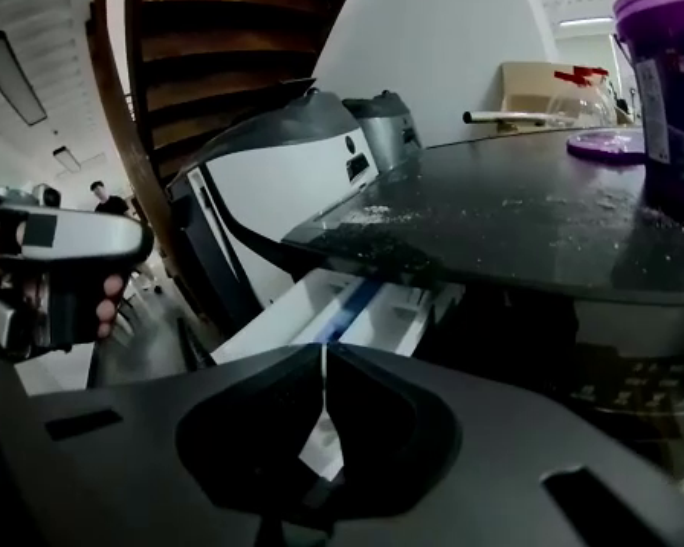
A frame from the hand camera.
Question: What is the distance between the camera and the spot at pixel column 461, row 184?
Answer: About 259 mm

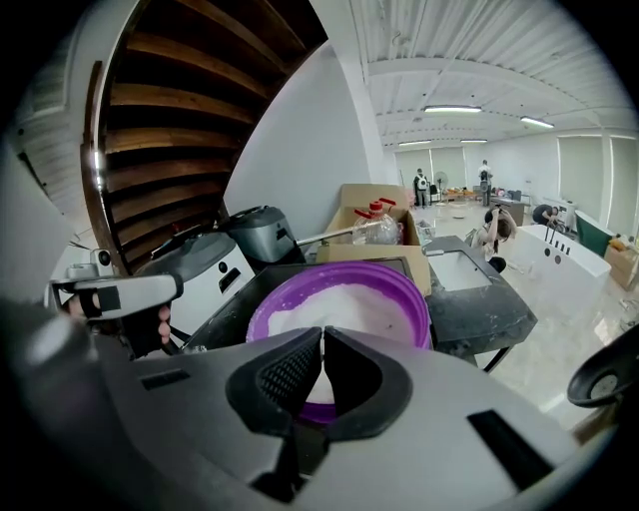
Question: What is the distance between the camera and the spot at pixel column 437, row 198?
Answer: About 4755 mm

